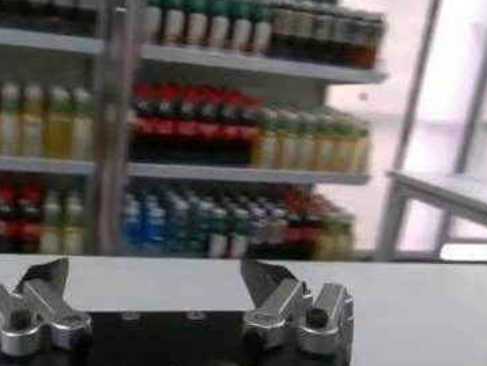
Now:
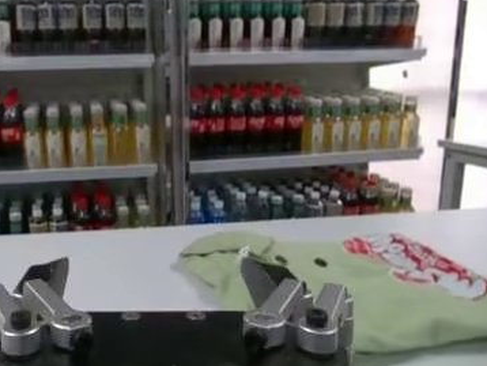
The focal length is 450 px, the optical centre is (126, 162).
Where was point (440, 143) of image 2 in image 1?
[388, 173]
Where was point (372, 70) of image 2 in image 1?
[330, 88]
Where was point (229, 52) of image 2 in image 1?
[186, 49]
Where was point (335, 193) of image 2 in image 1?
[279, 212]
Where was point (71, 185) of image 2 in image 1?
out of view
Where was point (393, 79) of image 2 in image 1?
[351, 101]
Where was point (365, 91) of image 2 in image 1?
[321, 110]
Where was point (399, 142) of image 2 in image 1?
[348, 166]
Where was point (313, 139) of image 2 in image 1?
[264, 153]
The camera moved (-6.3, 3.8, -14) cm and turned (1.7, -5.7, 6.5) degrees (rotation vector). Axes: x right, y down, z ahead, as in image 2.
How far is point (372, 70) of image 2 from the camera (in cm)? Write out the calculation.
Same point in image 1: (330, 88)
Lens distortion: small
With the camera's turn undone = (330, 88) rotated by (-1.7, 5.7, -6.5) degrees = (376, 72)
Disparity in x = 376 - 372 = 4 px, too small to triangulate
Estimated depth: about 190.4 cm
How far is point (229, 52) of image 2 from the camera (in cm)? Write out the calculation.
Same point in image 1: (186, 49)
Lens distortion: small
With the camera's turn undone = (186, 49) rotated by (-1.7, 5.7, -6.5) degrees = (219, 53)
Disparity in x = 219 - 229 = -10 px
Pixels from centre = 219 - 126 = 93 px
Depth = (focal length * move right - pixels from centre * move ahead) / disparity = (450 * (-6.3) - 93 * (-14)) / (-10) = (-2835 - (-1302)) / (-10) = -1533 / (-10) = 153.3 cm
